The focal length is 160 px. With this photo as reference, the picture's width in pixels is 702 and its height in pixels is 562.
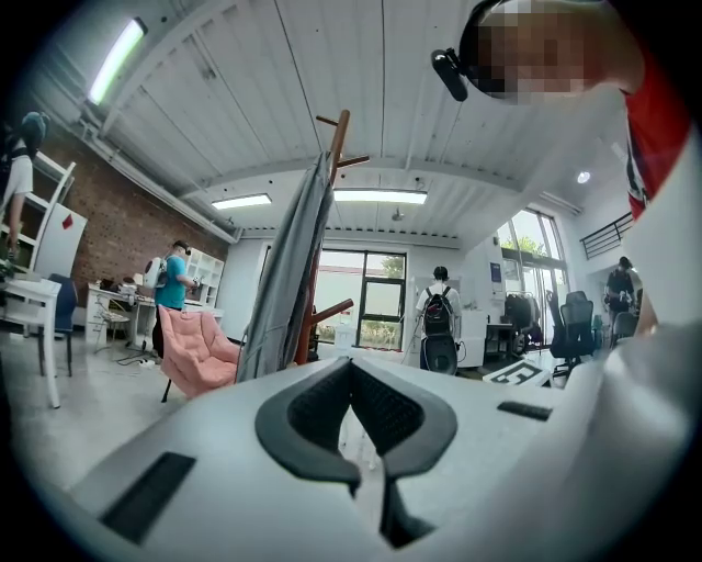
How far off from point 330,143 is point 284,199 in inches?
58.16

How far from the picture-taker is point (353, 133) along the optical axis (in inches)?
58.35

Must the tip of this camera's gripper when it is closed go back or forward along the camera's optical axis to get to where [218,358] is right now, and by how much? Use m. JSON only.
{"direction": "forward", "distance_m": 1.172}

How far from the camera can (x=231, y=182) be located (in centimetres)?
207.0

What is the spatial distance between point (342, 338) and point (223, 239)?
13.085ft

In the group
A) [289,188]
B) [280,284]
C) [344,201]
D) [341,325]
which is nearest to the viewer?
[280,284]

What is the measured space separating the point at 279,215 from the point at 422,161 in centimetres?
290.4

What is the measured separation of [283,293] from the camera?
20.1cm

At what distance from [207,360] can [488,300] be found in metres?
4.934

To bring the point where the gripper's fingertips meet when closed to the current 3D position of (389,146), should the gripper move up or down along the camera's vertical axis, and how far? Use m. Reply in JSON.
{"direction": "up", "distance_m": 1.607}

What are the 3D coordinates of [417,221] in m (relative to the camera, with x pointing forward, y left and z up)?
(3.065, -1.327, 1.161)

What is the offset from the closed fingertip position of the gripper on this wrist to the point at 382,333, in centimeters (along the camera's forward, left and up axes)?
(339.4, -68.6, -112.8)

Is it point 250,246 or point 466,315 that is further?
point 250,246

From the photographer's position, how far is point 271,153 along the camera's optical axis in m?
1.750

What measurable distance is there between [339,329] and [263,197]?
2633 mm

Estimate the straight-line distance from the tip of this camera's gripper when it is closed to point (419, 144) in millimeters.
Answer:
2271

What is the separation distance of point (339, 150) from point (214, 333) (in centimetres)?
200.1

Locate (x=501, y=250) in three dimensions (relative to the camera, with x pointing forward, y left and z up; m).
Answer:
(3.352, -3.880, 0.736)

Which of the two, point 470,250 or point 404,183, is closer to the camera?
point 404,183

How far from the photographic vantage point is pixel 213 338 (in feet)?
4.565

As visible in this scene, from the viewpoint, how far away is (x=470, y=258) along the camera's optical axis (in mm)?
3408

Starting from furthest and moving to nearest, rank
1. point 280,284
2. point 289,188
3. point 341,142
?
point 289,188, point 341,142, point 280,284

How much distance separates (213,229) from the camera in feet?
10.284

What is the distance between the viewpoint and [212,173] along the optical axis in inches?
78.27

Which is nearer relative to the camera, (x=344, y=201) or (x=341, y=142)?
(x=341, y=142)

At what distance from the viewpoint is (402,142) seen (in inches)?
59.67

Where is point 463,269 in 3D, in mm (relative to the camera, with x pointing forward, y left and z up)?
(3380, -2593, 230)
